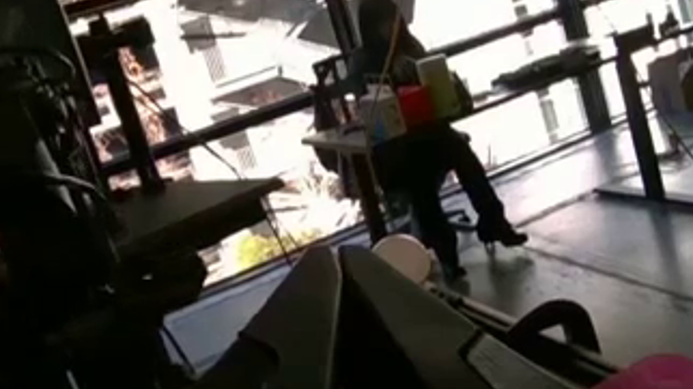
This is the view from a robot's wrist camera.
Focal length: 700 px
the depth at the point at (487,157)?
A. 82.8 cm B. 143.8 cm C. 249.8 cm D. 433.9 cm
D
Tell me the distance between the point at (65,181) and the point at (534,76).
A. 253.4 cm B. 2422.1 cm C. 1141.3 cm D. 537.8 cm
A
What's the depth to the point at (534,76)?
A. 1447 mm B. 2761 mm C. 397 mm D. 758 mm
B
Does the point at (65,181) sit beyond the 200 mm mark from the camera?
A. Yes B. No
A
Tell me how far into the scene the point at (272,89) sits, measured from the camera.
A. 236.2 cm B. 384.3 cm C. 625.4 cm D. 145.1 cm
B
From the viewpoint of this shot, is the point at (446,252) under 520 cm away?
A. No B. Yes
B
